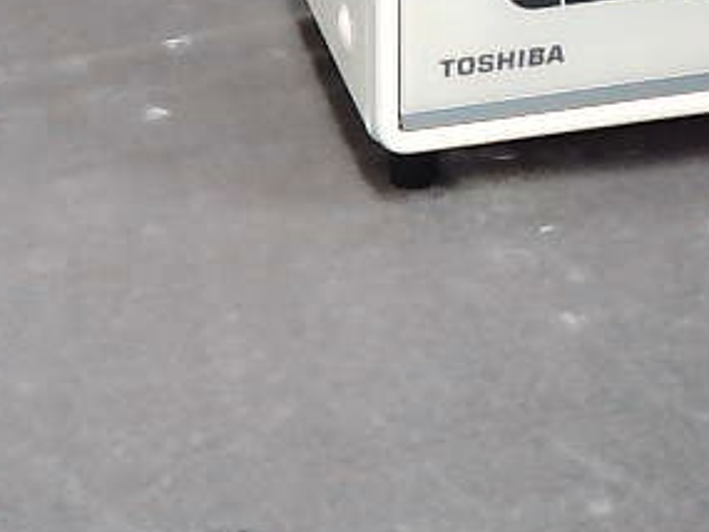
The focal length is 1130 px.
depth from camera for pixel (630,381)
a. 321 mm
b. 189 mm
a
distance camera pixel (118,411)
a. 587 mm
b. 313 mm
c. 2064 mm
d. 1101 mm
b
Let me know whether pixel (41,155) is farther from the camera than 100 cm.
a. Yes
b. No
b
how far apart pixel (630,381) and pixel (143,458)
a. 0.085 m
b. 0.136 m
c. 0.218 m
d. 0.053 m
b
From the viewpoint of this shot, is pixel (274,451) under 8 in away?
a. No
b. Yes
a
